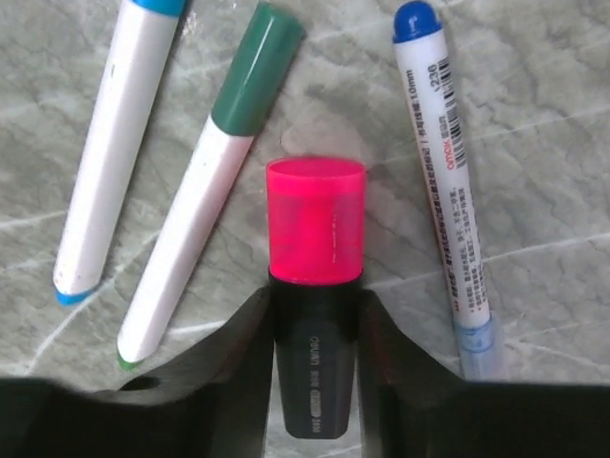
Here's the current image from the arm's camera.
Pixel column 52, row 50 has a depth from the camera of 120 millimetres.
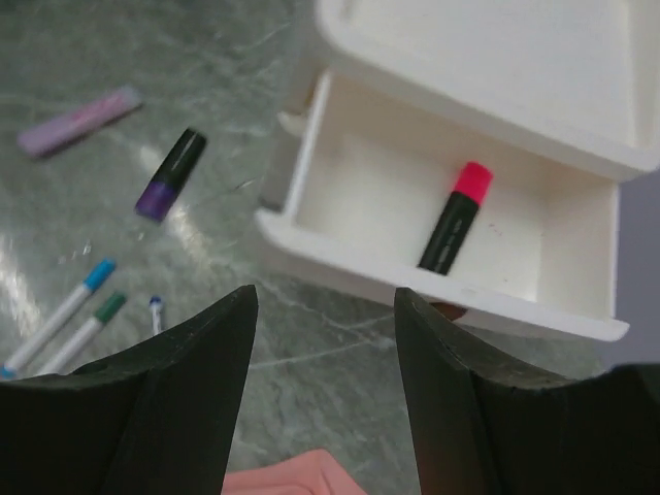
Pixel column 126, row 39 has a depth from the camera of 439 millimetres.
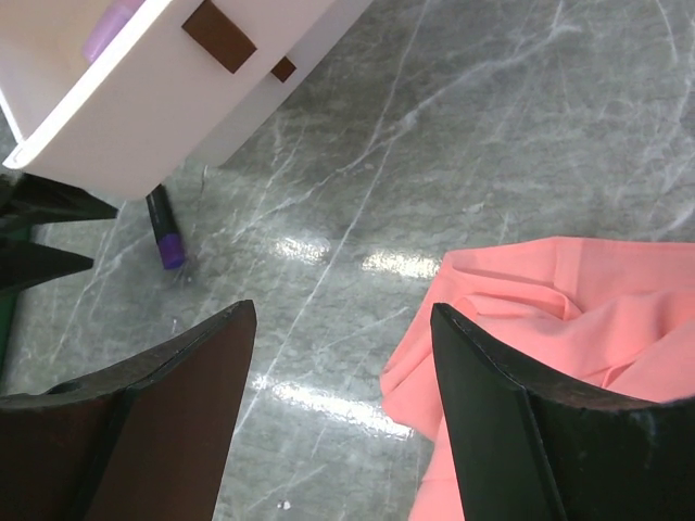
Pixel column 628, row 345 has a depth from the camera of 262 millimetres.
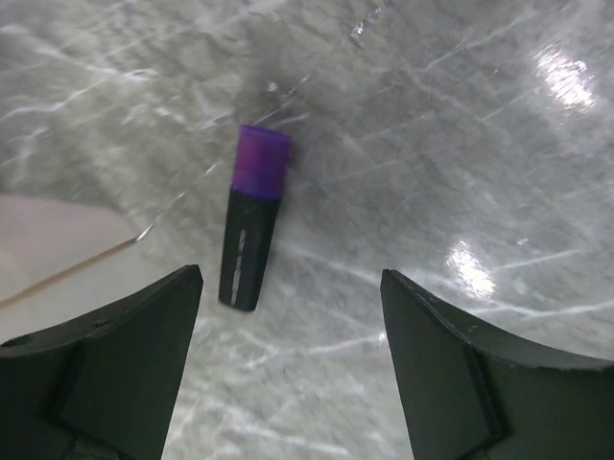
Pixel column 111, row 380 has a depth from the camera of 83 millimetres.
